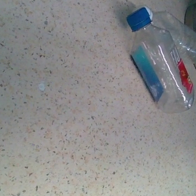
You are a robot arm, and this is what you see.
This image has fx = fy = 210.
Test item: indicate whether the blue-capped bottle at (x=160, y=71) is located left or right of the gripper.
right

What's the forward offset of the blue-capped bottle at (x=160, y=71) from the fingertips along the tool axis?
~21.8 cm

